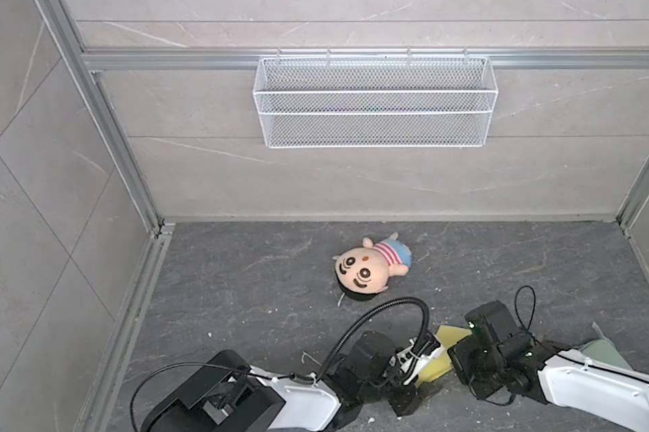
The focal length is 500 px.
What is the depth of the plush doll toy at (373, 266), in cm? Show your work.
Edge pixels: (337, 285), (409, 246)
Physical size: about 18.3 cm
Size in the image = sqrt((409 - 337)^2 + (285 - 246)^2) = 82 px
Distance = focal length * physical size / size in the image = 500 * 18.3 / 82 = 111.6 cm
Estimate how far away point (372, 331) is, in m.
0.76
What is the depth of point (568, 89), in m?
1.01
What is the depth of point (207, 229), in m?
1.22
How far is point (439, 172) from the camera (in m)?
1.18
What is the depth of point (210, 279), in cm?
111.7
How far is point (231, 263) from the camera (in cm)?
114.8
